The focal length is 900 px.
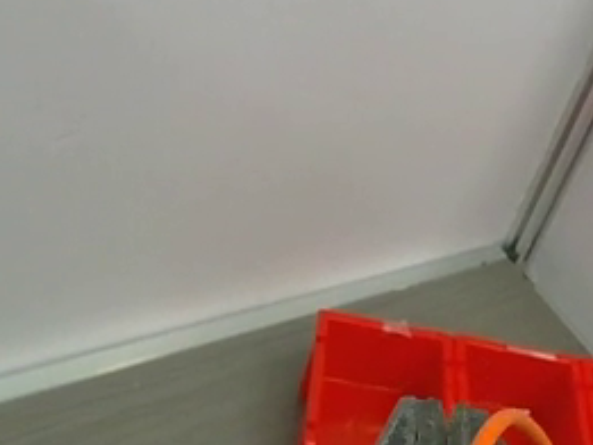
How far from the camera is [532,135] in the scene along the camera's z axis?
91.1cm

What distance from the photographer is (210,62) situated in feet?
2.18

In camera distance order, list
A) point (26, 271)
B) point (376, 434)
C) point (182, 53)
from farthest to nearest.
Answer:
point (376, 434) → point (26, 271) → point (182, 53)

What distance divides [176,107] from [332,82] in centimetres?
13.0

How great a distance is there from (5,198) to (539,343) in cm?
52.1

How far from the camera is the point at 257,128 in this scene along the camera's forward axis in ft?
2.38

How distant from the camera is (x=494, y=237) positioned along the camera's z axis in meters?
1.01

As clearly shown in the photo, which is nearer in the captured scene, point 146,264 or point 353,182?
point 146,264

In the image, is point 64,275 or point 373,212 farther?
point 373,212

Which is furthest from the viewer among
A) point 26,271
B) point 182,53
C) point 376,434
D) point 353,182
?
point 353,182

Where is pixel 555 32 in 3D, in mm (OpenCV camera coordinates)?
(239, -177, 819)

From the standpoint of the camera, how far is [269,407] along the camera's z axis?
0.78 m

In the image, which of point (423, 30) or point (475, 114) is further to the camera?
point (475, 114)

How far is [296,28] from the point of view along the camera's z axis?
67.9cm

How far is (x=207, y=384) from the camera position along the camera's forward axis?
782 mm

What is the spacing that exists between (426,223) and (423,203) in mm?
32

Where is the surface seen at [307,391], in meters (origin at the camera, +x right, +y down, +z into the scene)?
(0.010, 0.145, 0.765)

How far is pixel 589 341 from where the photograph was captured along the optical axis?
96.5cm

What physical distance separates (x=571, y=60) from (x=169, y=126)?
0.41 meters

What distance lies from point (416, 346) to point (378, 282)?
16.5cm

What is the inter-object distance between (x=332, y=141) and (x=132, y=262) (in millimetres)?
192

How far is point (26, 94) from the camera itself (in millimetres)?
613

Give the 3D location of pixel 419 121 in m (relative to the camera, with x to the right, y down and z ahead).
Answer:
(0.111, -0.091, 0.810)
